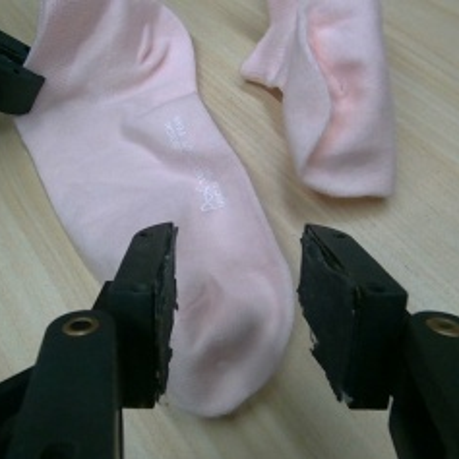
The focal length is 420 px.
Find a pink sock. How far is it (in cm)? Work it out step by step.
Position in the image: (138, 167)
Endpoints: (70, 234), (239, 161)
Size in pixels = sqrt((239 - 70)**2 + (234 - 161)**2) = 184 px
Actual size ~ 7.4 cm
Distance from the camera = focal length * actual size / size in pixels = 420 * 7.4 / 184 = 16.9 cm
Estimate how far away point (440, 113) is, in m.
0.168
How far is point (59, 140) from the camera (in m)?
0.191
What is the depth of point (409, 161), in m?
0.161
